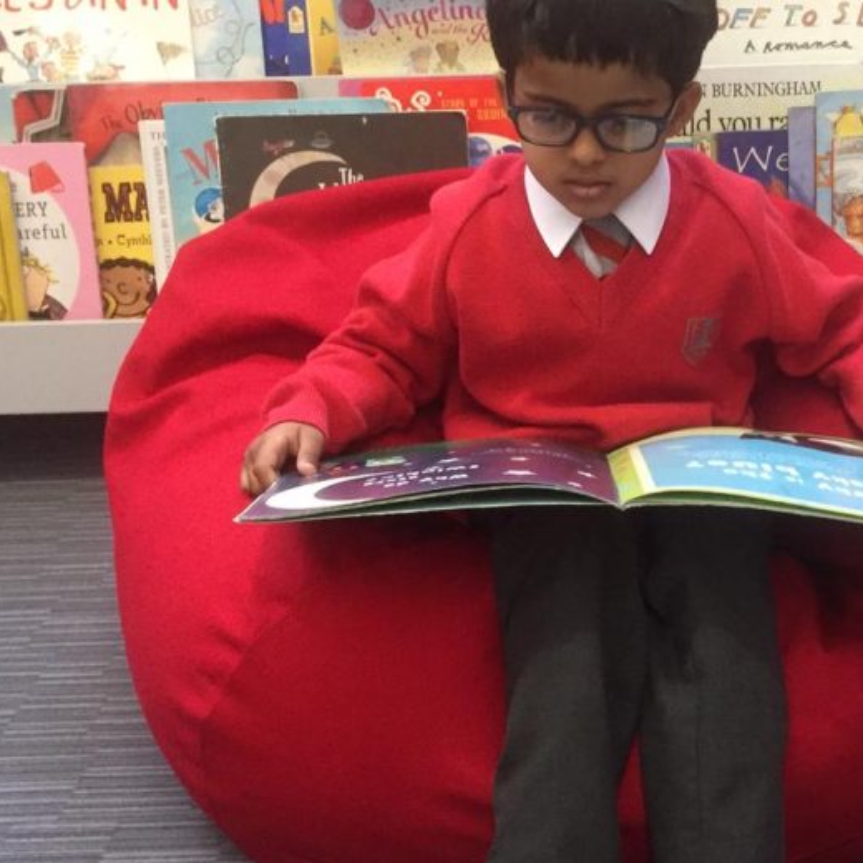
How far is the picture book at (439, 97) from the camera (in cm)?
202.1
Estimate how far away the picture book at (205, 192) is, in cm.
200.8
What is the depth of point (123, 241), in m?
2.07
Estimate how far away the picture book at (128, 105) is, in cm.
202.9
